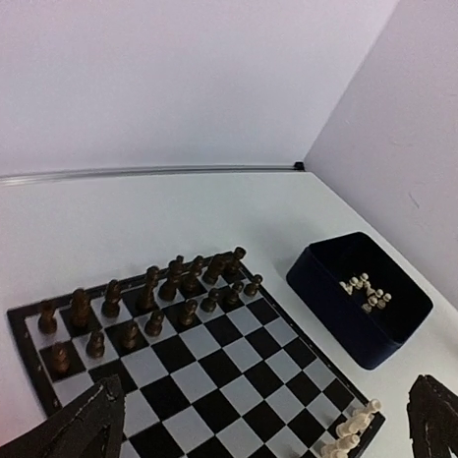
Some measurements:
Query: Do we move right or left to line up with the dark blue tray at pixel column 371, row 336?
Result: right
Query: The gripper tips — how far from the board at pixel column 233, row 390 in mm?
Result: 207 mm
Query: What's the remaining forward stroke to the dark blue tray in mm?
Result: 229 mm
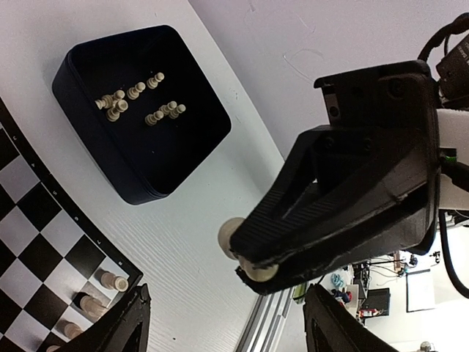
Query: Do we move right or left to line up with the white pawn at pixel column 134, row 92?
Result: left
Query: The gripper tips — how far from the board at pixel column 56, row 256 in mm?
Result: 176 mm
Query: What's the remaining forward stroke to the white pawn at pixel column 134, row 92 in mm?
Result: 248 mm
